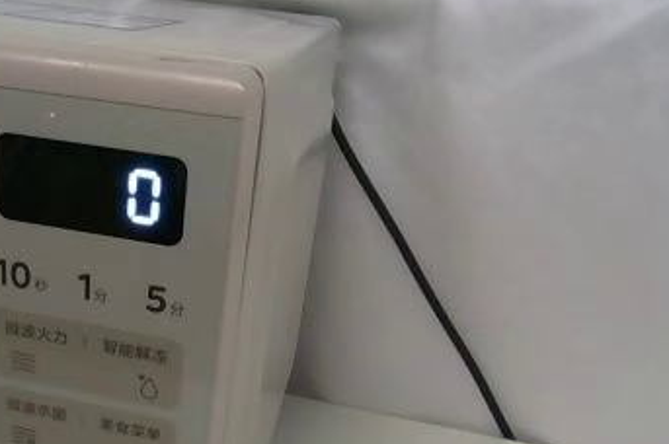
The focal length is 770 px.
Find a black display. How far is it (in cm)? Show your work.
Pixel: (55, 184)
Endpoints: (83, 230), (95, 147)
Apparent size = √((95 - 83)² + (230 - 147)²) = 84 px
True size ≈ 2.3 cm
Depth = focal length · true size / apparent size = 770 · 2.3 / 84 = 21.1 cm
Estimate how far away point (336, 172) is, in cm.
48.2
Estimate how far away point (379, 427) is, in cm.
52.8
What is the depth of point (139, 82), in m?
0.19
